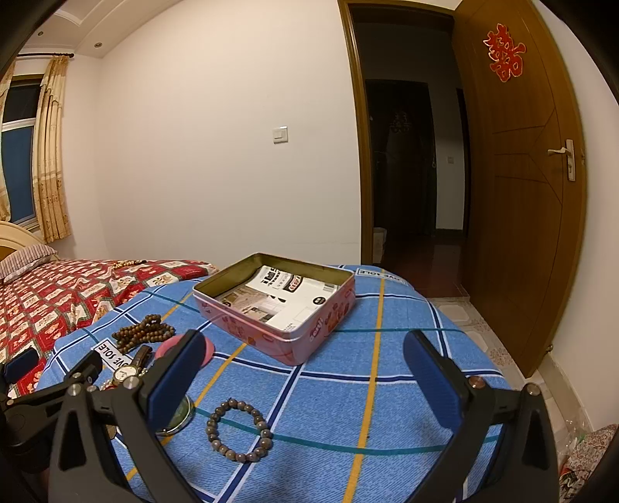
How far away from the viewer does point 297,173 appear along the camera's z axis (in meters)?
1.27

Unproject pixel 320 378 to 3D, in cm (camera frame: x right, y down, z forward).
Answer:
(1.8, 11.2, 21.4)

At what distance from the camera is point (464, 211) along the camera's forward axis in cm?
252.5

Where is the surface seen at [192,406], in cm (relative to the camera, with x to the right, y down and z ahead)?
(-10.5, 13.5, 17.9)

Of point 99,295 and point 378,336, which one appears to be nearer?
point 378,336

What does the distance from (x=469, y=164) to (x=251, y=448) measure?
3345 millimetres

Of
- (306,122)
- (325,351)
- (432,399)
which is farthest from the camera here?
(306,122)

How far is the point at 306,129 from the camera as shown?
1.17 meters

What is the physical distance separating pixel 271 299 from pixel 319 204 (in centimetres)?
104.8

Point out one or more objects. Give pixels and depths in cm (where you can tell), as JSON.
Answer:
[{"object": "brown bead bracelet", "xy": [238, 430]}, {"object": "open wooden door", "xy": [522, 186]}, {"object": "pink tin", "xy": [279, 302], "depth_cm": 35.4}]

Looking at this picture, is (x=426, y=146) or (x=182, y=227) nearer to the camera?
(x=182, y=227)

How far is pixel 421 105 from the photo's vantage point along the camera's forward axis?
7.036 ft

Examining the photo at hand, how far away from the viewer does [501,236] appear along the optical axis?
0.94 metres

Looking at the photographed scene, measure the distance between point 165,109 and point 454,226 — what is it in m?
3.37

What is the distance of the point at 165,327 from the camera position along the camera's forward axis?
0.29 metres

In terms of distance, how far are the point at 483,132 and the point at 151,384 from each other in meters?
1.66

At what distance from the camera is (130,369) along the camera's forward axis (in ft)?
0.66

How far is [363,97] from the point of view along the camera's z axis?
1036 mm
